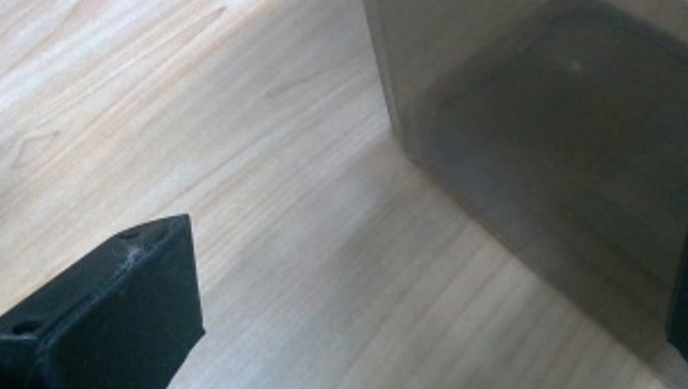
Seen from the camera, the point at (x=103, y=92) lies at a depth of 0.225 metres.
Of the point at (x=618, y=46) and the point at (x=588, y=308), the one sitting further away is the point at (x=588, y=308).
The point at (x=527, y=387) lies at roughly 0.140 metres from the camera.
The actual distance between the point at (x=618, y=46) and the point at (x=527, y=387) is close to 0.105 metres.
